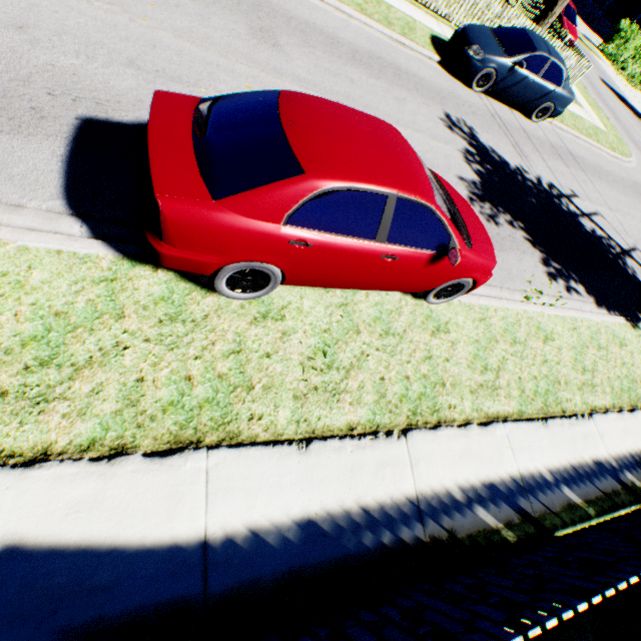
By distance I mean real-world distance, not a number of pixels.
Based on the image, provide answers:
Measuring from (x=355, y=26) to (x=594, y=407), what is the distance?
10.8 m

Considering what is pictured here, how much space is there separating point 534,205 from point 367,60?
18.9 feet

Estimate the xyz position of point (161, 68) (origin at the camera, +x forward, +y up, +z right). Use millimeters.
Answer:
(4910, 3859, -2432)

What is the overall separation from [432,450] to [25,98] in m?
6.39

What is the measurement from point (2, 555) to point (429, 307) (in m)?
5.07

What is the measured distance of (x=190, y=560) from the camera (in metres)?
2.55

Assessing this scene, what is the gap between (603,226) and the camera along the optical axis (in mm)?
10109

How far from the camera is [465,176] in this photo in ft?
25.0

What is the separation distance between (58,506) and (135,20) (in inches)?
269

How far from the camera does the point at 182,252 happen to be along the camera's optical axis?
2861 millimetres

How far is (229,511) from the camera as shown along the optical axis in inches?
110

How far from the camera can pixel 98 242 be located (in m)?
3.30

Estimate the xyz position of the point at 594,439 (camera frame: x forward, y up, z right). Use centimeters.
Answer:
(529, -196, 452)

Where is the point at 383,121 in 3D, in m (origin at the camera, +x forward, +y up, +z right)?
(3.78, 2.35, 0.74)

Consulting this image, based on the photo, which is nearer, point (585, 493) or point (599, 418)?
point (585, 493)

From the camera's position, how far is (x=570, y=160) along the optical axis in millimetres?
11648

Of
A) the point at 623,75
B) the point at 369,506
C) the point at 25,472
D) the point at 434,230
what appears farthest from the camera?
the point at 623,75

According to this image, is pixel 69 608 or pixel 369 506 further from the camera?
pixel 369 506

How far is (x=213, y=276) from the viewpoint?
3238 millimetres

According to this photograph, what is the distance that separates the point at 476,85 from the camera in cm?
1029

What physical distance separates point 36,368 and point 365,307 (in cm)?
350

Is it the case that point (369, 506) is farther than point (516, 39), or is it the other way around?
point (516, 39)

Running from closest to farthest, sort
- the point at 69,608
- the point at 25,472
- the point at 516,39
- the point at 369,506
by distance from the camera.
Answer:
the point at 69,608, the point at 25,472, the point at 369,506, the point at 516,39
